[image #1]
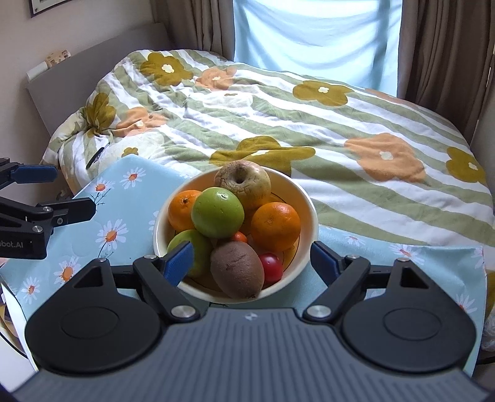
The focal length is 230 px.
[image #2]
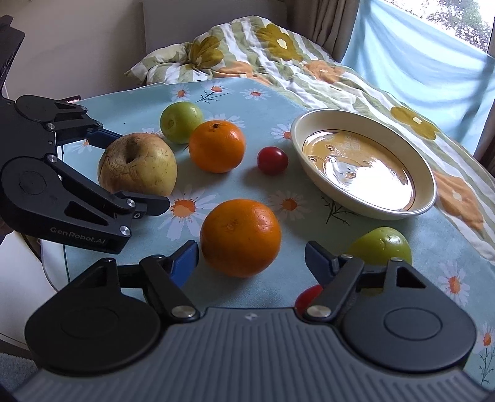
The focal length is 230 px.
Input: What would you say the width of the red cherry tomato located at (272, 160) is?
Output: 33 mm
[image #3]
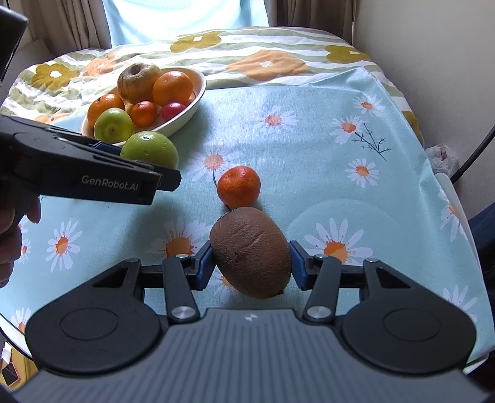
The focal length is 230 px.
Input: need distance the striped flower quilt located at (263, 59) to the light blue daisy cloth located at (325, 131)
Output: 657 mm
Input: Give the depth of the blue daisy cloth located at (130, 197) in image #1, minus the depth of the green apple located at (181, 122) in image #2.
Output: 112 mm
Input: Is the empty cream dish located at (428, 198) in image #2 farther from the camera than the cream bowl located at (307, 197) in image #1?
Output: no
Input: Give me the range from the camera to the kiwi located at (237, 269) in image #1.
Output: 202 mm
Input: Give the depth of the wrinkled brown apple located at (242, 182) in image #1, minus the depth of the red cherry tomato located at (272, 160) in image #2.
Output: 37 mm
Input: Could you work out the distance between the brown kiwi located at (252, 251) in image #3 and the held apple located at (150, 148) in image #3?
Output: 119 mm
